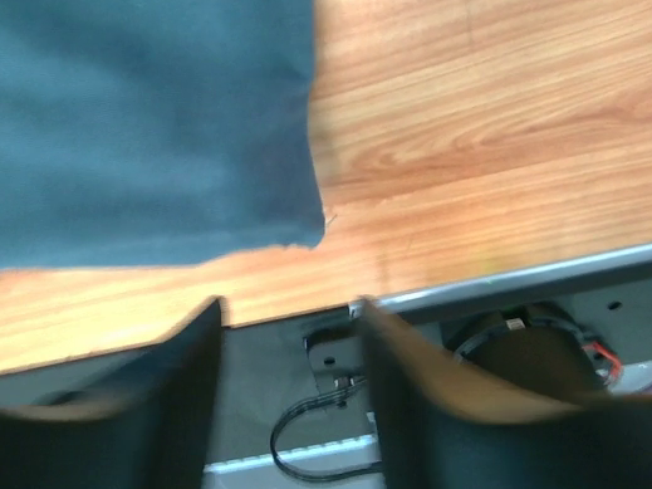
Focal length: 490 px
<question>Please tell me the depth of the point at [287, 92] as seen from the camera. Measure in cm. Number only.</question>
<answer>16.6</answer>
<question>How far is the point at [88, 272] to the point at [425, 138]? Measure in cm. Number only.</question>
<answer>15.2</answer>
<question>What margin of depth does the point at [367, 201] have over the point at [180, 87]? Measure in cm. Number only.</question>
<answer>3.9</answer>
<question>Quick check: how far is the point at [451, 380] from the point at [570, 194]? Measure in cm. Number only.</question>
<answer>15.8</answer>
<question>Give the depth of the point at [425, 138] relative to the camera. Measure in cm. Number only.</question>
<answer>18.6</answer>
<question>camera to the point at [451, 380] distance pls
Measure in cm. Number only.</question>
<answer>8.4</answer>
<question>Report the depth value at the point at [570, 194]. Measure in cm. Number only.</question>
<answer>21.1</answer>
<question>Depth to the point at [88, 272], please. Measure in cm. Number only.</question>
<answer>20.6</answer>
